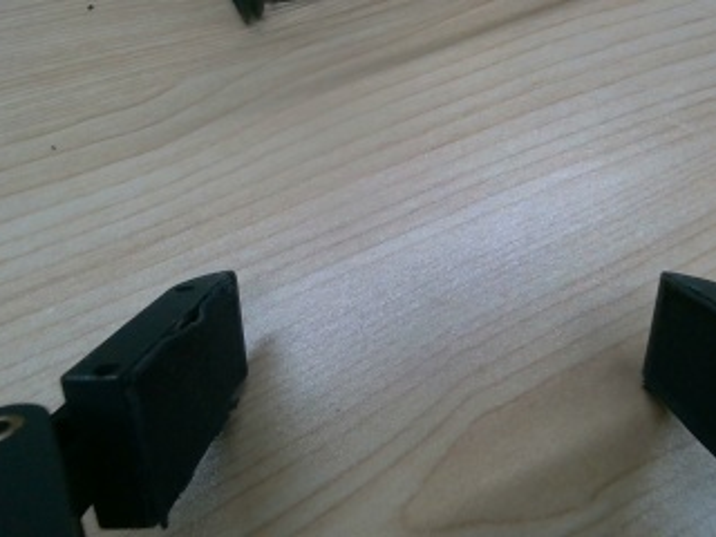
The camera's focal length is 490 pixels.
Find the distance between the point at <667, 247> and the point at <193, 95>. [cm] Leave out the unit.
Answer:
13.3
What's the camera's distance to the point at <533, 39> in cm? Leave out the unit.
Answer:
14.6
For this image, determine the depth of the point at <667, 247>. [cm] Leave out the unit.
Answer:
11.0
In this picture, how far from the camera is the point at <195, 343> in cm? Leave out the unit.
Answer:
7.4
